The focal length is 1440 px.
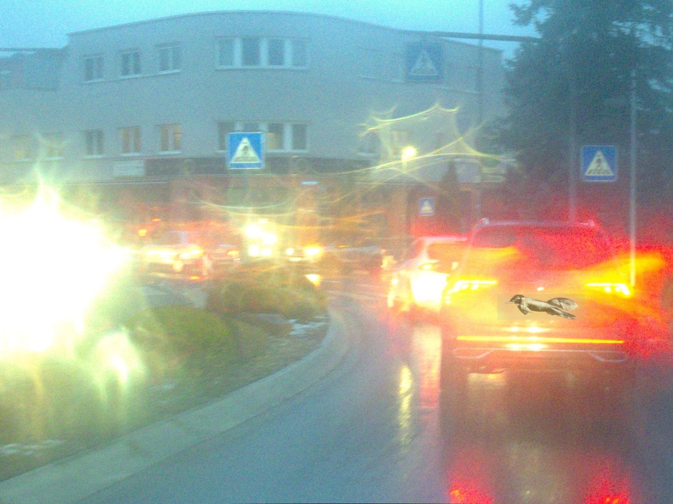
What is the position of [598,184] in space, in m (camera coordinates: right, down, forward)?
(5.51, -1.41, 30.28)

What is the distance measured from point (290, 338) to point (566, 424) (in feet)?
18.9

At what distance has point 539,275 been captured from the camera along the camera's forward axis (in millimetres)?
12455

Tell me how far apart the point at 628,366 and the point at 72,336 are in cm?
467

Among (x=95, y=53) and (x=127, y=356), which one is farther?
(x=95, y=53)

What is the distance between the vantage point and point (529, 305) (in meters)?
12.5

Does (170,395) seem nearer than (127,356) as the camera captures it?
Yes

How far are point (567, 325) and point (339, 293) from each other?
39.8ft

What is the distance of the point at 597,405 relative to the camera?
12.3 meters

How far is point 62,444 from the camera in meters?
9.12

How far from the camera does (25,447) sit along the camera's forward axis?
8.83m

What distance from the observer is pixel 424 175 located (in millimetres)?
68252

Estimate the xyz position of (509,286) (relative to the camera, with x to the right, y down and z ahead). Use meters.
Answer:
(1.50, 0.29, 12.47)

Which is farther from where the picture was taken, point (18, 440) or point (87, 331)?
point (87, 331)

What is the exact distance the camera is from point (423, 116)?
67950 millimetres

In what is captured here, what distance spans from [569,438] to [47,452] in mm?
5163

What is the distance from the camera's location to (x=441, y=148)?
227 feet

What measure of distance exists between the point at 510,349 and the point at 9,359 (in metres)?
4.20

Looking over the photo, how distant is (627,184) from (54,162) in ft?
148

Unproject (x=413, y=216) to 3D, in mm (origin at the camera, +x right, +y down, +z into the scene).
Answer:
(3357, -1523, 63150)

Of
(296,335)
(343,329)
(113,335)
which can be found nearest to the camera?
(113,335)

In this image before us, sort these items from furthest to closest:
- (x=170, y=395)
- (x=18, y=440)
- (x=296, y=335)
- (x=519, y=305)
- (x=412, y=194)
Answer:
(x=412, y=194), (x=296, y=335), (x=519, y=305), (x=170, y=395), (x=18, y=440)

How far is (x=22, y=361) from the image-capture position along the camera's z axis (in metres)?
11.5
